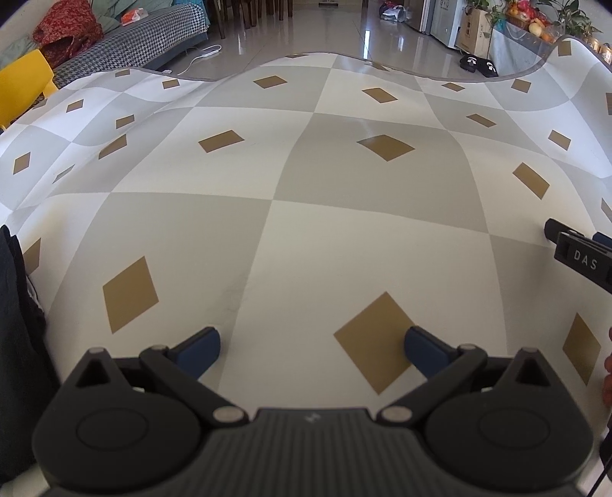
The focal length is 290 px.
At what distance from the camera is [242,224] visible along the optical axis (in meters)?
0.201

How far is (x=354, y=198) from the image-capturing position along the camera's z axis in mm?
214

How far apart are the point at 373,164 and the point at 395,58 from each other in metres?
1.699

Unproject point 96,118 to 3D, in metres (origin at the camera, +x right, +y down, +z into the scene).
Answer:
(-0.468, -0.316, 0.426)

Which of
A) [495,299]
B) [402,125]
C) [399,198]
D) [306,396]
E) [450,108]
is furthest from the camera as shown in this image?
[450,108]

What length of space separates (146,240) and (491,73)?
6.363 feet

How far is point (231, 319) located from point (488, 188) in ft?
0.812

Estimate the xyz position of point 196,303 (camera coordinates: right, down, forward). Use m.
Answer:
(-0.073, 0.025, 0.169)

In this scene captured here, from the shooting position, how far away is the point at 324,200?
212 millimetres

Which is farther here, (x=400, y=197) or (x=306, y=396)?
(x=400, y=197)

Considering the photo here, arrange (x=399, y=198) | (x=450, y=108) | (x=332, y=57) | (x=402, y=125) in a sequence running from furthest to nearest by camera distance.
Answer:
(x=332, y=57) > (x=450, y=108) > (x=402, y=125) > (x=399, y=198)

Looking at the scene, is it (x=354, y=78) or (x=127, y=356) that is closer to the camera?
(x=127, y=356)

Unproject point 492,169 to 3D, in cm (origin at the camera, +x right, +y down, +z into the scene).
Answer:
(18.7, -9.8, 24.2)

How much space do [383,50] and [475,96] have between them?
1.485 metres

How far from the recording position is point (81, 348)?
0.147 m

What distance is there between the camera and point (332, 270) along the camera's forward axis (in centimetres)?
18.1

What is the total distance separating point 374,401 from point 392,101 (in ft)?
1.312

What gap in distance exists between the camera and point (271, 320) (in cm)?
16.3

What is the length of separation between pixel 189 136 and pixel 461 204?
0.299m

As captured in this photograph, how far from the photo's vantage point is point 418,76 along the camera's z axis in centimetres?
50.4

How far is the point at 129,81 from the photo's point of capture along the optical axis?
50.6 cm

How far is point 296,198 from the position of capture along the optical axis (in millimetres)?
214

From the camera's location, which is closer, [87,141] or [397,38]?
[87,141]
